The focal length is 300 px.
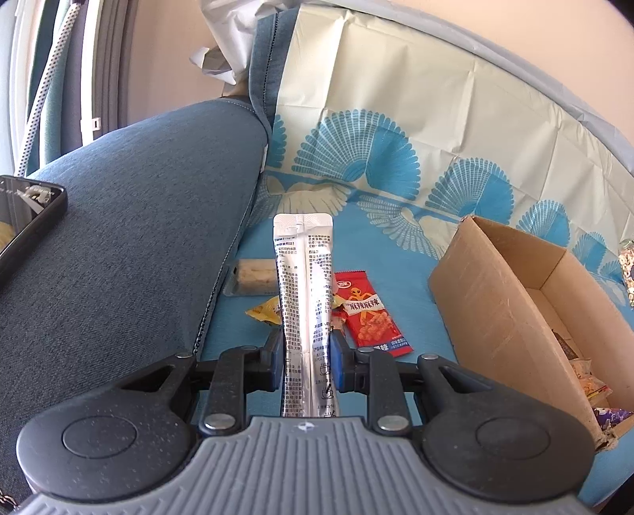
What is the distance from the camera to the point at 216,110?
1.348ft

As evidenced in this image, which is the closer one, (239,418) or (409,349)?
(239,418)

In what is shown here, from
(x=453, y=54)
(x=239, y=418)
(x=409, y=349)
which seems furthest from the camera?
(x=453, y=54)

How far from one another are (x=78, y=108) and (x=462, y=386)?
2.406 ft

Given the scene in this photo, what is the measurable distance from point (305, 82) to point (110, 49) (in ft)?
1.80

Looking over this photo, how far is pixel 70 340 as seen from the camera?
9.0 centimetres

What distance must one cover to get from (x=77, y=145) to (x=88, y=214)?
56.0 cm

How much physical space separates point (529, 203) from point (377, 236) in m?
0.49

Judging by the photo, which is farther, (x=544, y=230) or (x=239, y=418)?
(x=544, y=230)

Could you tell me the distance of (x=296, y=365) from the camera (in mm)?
143

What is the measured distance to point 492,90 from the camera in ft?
1.61

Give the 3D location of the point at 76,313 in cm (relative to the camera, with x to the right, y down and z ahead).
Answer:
(-10.1, 2.1, 9.8)

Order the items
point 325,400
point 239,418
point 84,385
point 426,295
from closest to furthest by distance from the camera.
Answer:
point 239,418, point 84,385, point 325,400, point 426,295

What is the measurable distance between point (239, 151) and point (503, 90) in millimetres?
625

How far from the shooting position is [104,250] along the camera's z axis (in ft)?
0.42

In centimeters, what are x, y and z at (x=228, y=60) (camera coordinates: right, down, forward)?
(-16.1, -41.1, 47.2)

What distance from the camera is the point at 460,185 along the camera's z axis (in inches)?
22.79

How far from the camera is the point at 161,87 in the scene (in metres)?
0.64

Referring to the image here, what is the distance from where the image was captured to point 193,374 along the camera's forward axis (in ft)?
0.28

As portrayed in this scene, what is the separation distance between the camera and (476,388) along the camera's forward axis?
7.1 cm

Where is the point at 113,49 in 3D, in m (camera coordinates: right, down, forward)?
(-0.510, -0.566, 0.485)

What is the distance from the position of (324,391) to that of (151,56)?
0.91 m

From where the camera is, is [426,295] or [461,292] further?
[426,295]
